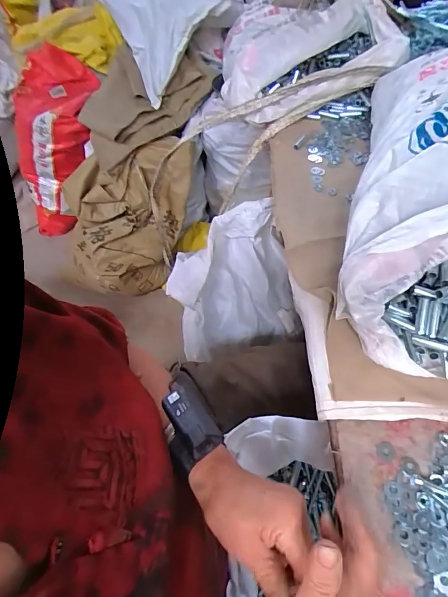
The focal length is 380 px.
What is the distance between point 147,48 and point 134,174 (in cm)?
31.0

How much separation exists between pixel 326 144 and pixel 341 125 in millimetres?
69

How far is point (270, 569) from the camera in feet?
1.03

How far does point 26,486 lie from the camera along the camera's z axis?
0.726ft

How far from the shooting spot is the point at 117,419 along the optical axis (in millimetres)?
308

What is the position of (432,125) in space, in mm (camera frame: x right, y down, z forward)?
(264, -220, 480)

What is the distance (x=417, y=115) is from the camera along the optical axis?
53.0cm

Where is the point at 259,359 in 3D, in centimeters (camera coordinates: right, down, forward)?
(6.1, 10.4, 64.0)

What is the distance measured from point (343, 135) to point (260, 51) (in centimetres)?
24.4

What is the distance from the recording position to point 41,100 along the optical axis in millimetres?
980

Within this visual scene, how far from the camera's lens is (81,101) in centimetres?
96.7

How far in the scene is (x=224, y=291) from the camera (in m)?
0.83

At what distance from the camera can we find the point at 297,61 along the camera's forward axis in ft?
2.49

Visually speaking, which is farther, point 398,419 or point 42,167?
point 42,167

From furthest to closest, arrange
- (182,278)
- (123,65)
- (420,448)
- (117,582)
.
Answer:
(123,65), (182,278), (420,448), (117,582)

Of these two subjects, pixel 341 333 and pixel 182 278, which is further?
pixel 182 278

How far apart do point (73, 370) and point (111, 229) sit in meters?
0.78

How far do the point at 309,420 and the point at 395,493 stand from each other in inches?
5.57

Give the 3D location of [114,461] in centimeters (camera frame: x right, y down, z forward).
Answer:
(-8.4, 12.4, 28.9)

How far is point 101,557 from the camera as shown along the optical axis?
0.866 feet

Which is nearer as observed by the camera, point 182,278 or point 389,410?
point 389,410

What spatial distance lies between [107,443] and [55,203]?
1.06m

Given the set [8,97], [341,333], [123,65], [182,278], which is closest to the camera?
[341,333]
